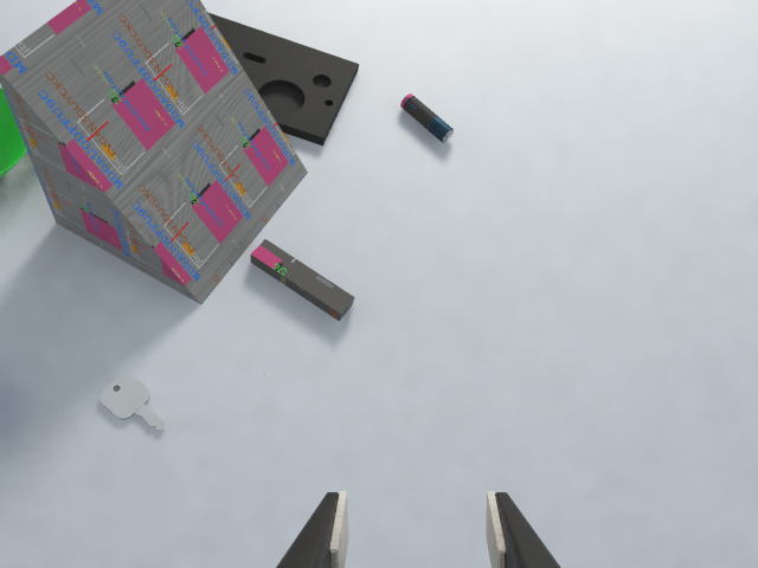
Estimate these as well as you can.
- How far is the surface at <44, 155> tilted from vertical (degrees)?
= 0
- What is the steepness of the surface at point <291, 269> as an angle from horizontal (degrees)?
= 0
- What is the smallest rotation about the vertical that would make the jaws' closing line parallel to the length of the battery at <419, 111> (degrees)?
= 45
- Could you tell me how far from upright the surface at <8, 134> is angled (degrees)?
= 40
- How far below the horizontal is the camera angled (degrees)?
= 58
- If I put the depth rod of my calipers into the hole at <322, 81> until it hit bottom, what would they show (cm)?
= 0.5
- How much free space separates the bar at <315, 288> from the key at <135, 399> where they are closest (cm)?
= 11.2
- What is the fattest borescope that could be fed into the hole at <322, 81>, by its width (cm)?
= 1.6
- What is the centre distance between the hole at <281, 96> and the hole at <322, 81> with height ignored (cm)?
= 4.0
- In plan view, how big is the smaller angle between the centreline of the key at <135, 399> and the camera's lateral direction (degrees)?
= 38
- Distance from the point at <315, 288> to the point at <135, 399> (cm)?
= 13.6
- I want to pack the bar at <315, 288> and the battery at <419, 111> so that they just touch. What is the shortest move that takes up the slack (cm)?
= 17.3
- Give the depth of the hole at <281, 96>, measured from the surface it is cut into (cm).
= 0.7
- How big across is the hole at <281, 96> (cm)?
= 3.8
